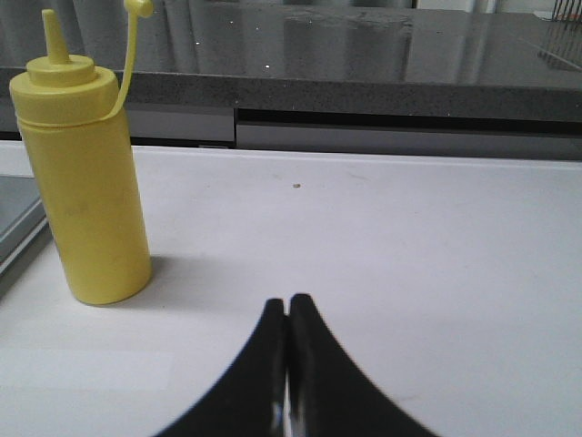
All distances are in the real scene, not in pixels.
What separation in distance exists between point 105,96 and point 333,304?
21.4cm

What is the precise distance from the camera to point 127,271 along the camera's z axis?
0.332 metres

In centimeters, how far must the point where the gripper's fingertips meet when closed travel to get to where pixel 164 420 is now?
18.6

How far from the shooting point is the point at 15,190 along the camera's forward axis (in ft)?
1.333

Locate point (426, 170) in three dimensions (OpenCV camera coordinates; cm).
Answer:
(16.6, -4.5, 53.6)

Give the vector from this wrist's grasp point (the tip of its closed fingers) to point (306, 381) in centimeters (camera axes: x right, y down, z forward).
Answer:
(0.0, -0.2, -3.9)

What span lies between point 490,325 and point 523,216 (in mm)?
175

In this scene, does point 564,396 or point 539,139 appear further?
point 539,139

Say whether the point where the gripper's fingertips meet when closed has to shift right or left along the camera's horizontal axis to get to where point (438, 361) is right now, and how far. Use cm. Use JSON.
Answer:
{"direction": "right", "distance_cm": 9.7}

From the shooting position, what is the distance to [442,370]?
0.968 ft

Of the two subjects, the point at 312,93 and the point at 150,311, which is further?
the point at 312,93

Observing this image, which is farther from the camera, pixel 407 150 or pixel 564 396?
pixel 407 150

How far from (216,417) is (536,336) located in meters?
0.323

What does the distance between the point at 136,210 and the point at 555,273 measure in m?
0.344

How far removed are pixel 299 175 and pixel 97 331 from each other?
0.282 m

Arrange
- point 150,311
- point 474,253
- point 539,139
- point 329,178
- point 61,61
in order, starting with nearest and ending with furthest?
point 61,61 → point 150,311 → point 474,253 → point 329,178 → point 539,139

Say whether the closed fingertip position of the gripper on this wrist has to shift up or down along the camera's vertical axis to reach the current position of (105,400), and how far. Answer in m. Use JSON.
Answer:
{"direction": "down", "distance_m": 0.083}

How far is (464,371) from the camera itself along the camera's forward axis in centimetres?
29.4

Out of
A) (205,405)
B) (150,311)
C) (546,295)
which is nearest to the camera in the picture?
(205,405)

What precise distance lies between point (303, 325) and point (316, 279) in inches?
10.83

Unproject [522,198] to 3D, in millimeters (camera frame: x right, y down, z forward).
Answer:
(253, -11, 488)

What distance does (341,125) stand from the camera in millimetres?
575

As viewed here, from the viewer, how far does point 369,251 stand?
1.317 ft

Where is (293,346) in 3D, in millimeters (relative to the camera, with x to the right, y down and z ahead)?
(1, 28, 90)

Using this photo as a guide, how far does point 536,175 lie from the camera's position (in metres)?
0.533

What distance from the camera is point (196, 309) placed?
33.6 centimetres

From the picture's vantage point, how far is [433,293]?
1.173ft
